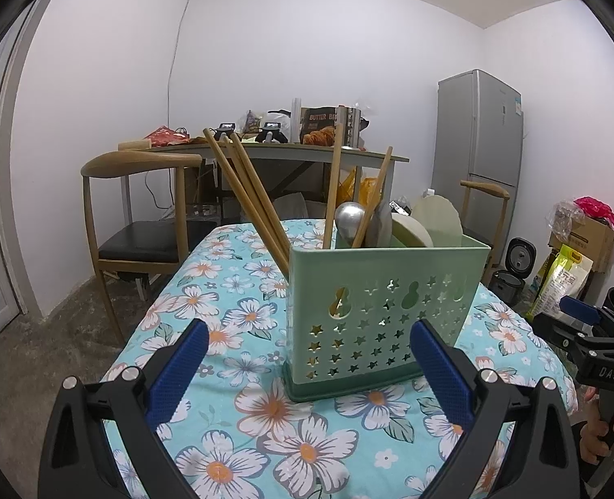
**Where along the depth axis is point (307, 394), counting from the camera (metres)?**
0.194 metres

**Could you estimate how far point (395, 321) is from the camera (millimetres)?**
188 millimetres

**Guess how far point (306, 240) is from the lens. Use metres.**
0.567 metres

